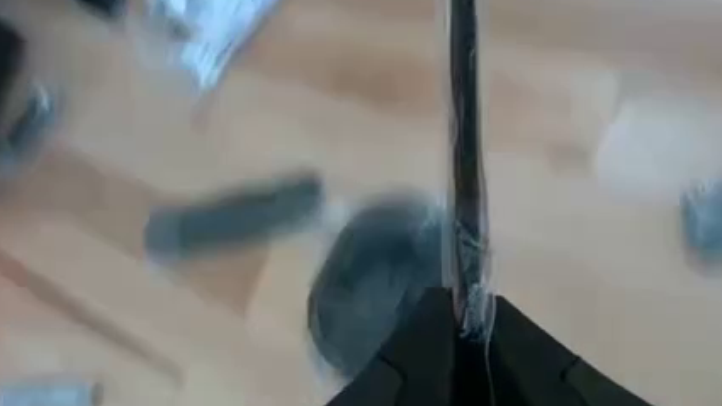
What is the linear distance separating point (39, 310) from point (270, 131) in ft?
0.717

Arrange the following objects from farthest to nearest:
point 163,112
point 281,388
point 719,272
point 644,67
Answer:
point 163,112 → point 281,388 → point 644,67 → point 719,272

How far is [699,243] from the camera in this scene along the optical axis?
20.9cm

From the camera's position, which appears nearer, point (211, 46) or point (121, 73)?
point (211, 46)

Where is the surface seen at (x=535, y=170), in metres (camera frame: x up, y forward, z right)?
(0.015, 0.246, 0.080)

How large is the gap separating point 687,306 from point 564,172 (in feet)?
0.245

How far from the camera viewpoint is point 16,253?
42.1 centimetres

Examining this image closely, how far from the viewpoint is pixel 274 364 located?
0.980 ft

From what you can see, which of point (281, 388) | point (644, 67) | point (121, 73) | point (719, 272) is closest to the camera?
point (719, 272)

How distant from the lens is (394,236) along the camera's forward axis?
0.887 ft

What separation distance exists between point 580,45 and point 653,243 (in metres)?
0.096

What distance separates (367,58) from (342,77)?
0.69 inches

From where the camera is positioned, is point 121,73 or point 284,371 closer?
point 284,371

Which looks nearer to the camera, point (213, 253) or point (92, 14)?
point (213, 253)

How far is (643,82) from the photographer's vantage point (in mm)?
230

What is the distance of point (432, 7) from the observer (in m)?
0.286

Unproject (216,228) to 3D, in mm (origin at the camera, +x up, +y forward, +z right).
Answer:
(-15, 330, -83)

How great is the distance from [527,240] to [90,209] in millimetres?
296

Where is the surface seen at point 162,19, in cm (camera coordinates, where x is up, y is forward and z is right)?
(12.2, 37.9, -13.1)

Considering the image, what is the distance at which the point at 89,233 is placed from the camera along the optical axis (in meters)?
0.386

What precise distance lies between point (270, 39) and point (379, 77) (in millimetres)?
81

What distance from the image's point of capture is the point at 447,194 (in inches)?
10.46

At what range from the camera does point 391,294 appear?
0.867 ft
